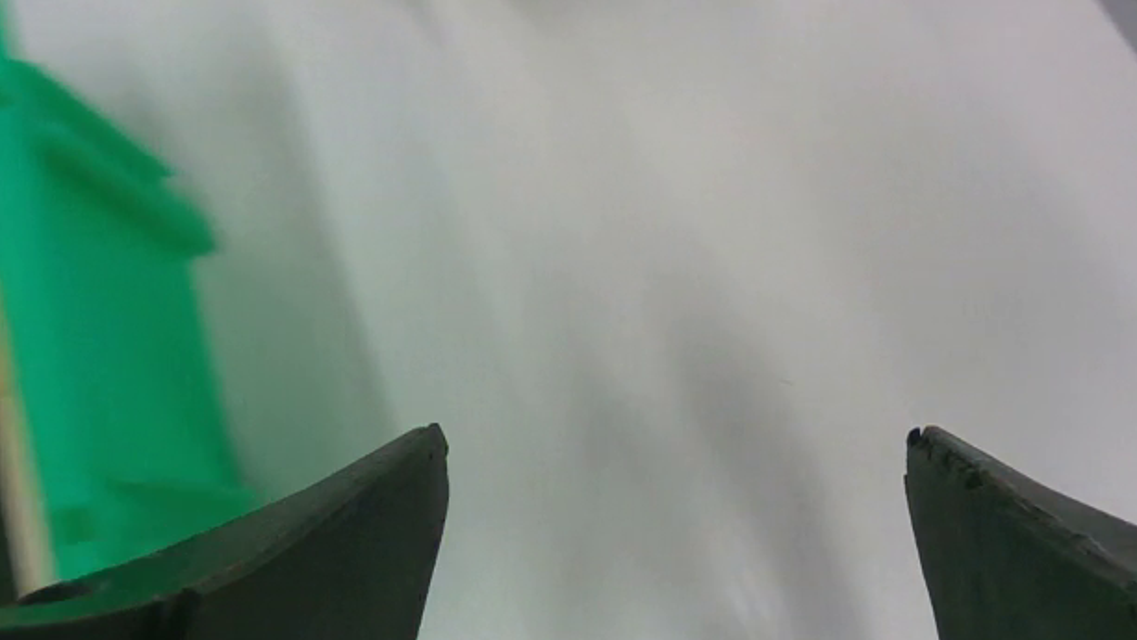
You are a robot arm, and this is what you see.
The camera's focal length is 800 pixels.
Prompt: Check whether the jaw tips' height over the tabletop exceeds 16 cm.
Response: no

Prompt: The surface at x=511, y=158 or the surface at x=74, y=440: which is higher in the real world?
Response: It's the surface at x=74, y=440.

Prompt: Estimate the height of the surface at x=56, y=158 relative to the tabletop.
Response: Its height is 6.4 cm.

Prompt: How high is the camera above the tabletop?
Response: The camera is at 21.9 cm.

